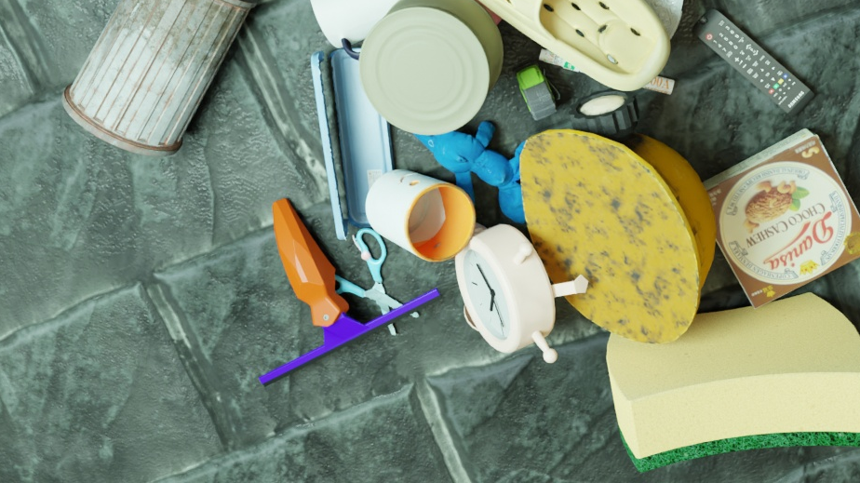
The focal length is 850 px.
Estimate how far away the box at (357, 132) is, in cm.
93.6
